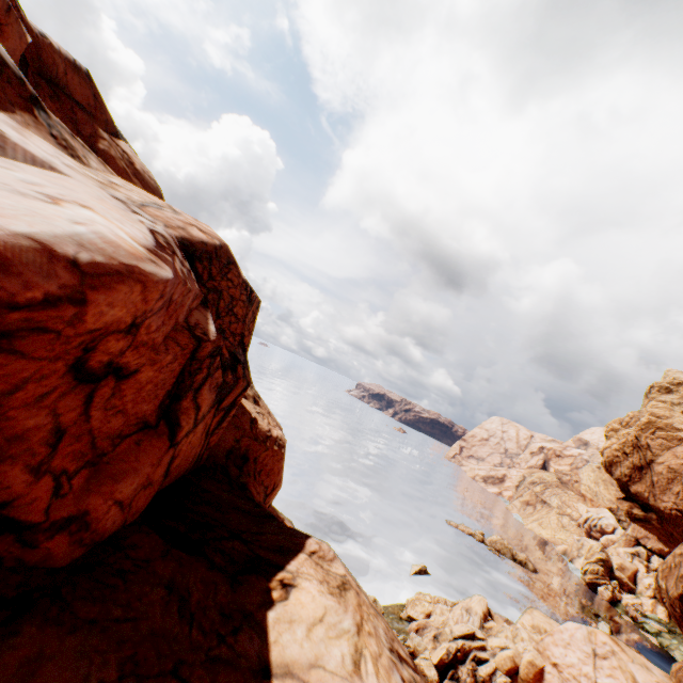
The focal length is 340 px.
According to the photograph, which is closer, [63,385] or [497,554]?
[63,385]

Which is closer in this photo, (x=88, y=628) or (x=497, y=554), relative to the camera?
(x=88, y=628)

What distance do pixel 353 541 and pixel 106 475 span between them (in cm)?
4611

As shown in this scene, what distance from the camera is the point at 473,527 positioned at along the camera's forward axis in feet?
242

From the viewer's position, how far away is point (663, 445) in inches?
1812

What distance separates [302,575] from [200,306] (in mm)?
7927

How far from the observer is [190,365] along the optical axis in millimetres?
8977

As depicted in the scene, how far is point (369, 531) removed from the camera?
50469 millimetres

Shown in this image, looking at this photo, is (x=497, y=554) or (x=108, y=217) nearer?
(x=108, y=217)

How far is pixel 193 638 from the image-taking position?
6312 mm

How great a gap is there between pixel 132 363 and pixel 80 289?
7.77 ft

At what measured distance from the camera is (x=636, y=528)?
2936 inches

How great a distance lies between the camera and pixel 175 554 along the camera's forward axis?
7711 mm

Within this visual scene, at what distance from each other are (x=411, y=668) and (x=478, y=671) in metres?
26.5

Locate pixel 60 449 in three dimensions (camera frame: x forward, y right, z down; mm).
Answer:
(5922, -4876, 1878)

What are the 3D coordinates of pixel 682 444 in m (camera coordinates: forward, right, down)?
(44.75, 44.68, 13.49)

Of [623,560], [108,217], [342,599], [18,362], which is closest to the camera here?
[18,362]

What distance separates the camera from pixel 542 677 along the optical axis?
2534 centimetres

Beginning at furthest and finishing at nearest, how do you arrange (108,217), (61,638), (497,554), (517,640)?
(497,554) > (517,640) > (108,217) > (61,638)

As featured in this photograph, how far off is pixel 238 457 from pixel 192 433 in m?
7.81

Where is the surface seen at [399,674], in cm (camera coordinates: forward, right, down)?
(796, 136, 778)

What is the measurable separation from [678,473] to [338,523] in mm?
44116

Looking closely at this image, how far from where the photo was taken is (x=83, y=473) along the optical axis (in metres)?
6.43
